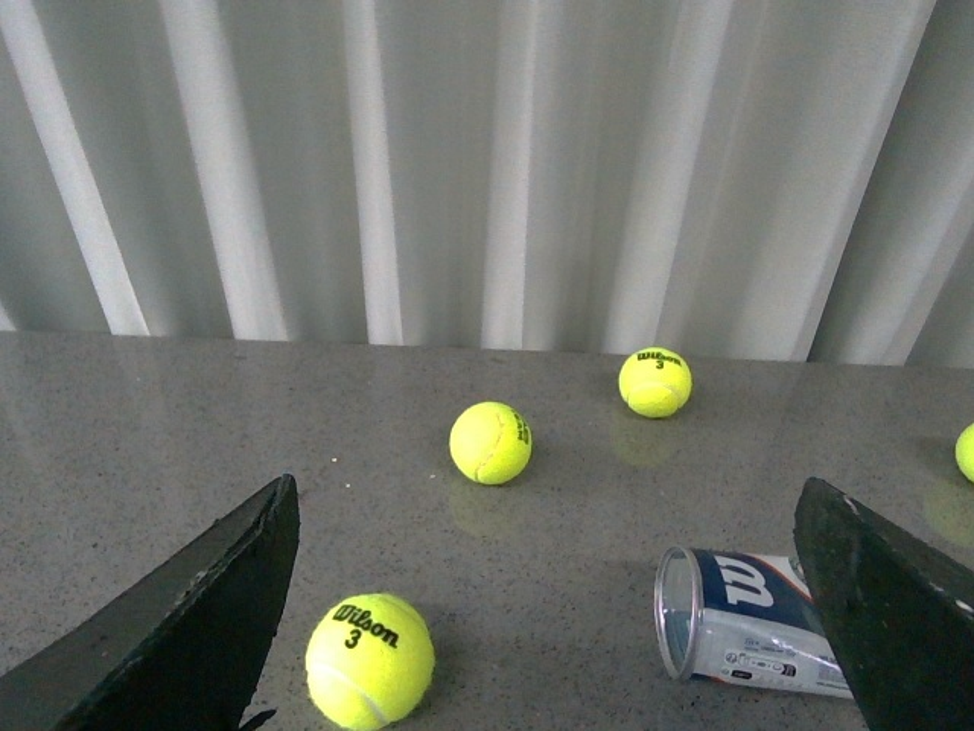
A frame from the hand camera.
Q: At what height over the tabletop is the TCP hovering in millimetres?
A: 273 millimetres.
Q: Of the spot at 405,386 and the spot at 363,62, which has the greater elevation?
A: The spot at 363,62.
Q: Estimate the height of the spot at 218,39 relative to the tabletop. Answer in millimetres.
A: 308 millimetres.
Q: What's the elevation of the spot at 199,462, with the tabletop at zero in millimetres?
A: 0 millimetres.
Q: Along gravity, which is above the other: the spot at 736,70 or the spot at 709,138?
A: The spot at 736,70.
